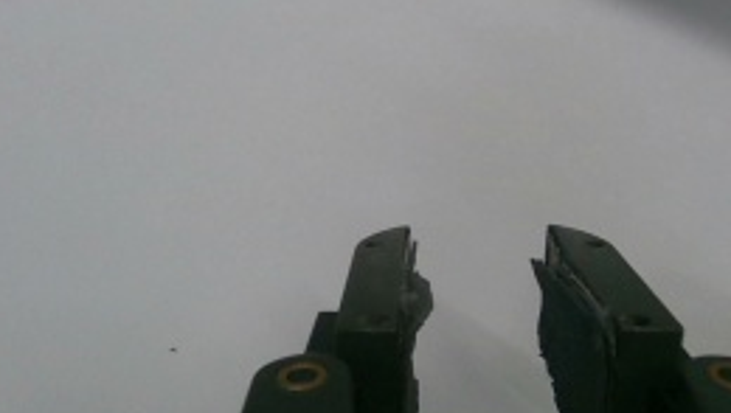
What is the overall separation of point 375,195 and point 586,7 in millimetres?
84

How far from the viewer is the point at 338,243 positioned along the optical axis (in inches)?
6.13

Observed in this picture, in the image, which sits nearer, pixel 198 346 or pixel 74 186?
pixel 198 346

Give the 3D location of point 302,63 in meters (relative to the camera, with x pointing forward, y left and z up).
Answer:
(0.186, 0.018, 0.042)

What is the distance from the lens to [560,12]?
6.95 inches

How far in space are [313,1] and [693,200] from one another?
12.6 cm

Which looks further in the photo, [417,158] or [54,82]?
[54,82]

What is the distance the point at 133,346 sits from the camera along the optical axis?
15.5cm

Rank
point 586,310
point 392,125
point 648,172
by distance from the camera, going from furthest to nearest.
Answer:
point 392,125 > point 648,172 > point 586,310

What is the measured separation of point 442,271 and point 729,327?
0.066m

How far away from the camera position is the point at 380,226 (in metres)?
0.156

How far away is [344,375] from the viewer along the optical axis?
0.071m

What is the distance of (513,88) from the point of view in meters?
0.167

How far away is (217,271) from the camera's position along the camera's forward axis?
160 mm

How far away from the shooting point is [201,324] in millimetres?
154

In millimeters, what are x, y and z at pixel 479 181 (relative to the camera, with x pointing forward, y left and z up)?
(156, -30, 6)

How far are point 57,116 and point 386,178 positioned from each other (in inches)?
4.14

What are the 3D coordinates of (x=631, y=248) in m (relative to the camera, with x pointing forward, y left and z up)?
(0.139, -0.063, -0.010)

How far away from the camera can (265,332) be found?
0.149 m

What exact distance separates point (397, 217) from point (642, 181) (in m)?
0.062

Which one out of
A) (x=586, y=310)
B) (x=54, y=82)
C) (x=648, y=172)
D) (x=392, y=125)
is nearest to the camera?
(x=586, y=310)

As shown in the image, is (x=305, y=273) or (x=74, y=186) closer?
(x=305, y=273)
